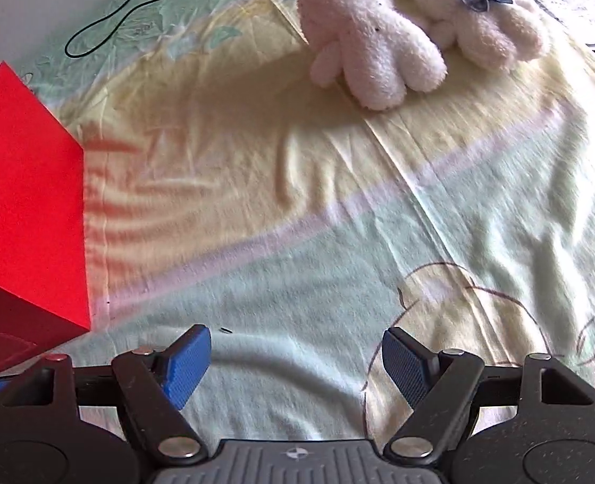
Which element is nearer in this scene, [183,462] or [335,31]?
[183,462]

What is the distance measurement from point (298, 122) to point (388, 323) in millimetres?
157

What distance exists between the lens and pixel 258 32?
348mm

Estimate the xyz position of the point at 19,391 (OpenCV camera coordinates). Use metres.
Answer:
(-0.059, 0.032, 0.065)

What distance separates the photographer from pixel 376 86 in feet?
0.801

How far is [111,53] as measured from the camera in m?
0.423

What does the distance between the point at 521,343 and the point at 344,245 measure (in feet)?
0.371

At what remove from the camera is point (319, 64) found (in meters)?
0.267

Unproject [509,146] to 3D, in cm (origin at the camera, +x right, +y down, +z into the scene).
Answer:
(13.6, -6.1, 22.4)

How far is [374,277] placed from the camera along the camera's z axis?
0.213m

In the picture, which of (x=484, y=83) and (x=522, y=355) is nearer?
(x=522, y=355)

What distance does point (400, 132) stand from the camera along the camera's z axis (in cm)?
25.3

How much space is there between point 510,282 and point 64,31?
0.733 metres

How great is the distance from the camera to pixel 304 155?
0.263 meters

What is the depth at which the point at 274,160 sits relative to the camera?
268 mm

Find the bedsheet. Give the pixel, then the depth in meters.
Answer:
(483, 235), 0.205 meters

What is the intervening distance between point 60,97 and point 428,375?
0.509m

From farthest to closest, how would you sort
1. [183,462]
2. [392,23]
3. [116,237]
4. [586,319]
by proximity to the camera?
[116,237]
[392,23]
[586,319]
[183,462]
